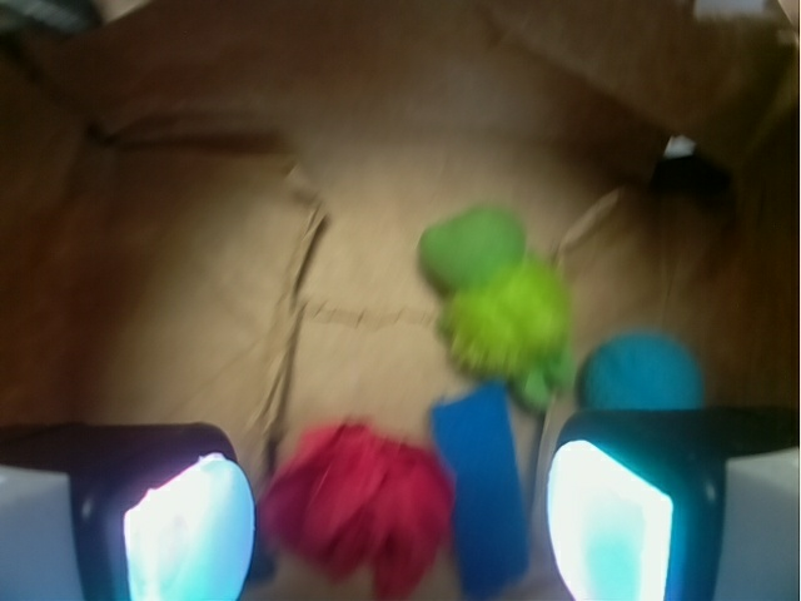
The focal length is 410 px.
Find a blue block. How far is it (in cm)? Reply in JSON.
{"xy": [482, 490], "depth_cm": 14.2}
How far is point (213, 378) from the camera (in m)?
0.160
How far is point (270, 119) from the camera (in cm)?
16.6
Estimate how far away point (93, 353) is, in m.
0.159
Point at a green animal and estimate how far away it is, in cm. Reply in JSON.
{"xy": [502, 302], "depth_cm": 13.9}
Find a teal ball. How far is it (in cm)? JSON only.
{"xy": [640, 373], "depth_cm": 13.9}
